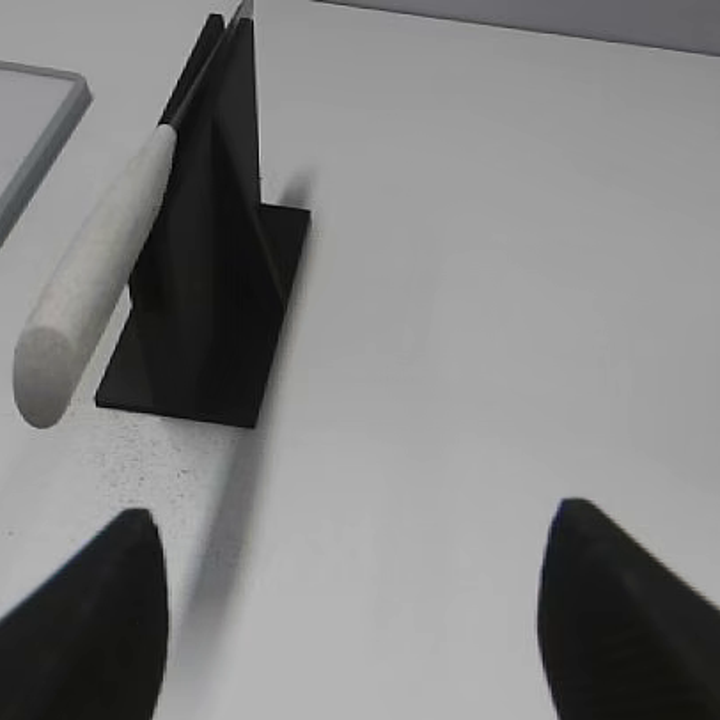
Could you tell me the width of the handle in centimeters?
approximately 2.0 cm

